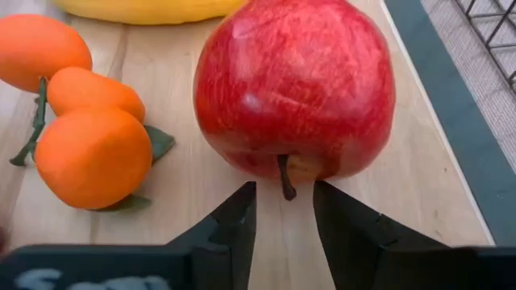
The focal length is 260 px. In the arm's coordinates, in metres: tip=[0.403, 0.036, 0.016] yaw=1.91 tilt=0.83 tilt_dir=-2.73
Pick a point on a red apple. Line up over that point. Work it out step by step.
Red apple: at (294, 84)
Spot straight below the gripper: (284, 190)
Error right in the picture ≈ 0.003 m
Error up in the picture ≈ 0.021 m
Picture right, in the arm's axes = (cos(yaw), sin(yaw)) = (cos(1.91), sin(1.91)) = (-0.333, 0.943)
Picture up, in the arm's axes = (-sin(yaw), cos(yaw)) = (-0.943, -0.333)
Move = error right * picture right + error up * picture up = 0.003 * (-0.333, 0.943) + 0.021 * (-0.943, -0.333) = (-0.021, -0.004) m
New position = tip + move = (0.403, 0.036) + (-0.021, -0.004) = (0.382, 0.032) m
Distance to move = sqrt((-0.021)^2 + (-0.004)^2) = 0.021 m
Lined up before moving (within 0.02 m)? 0.021 >= 0.02, so no
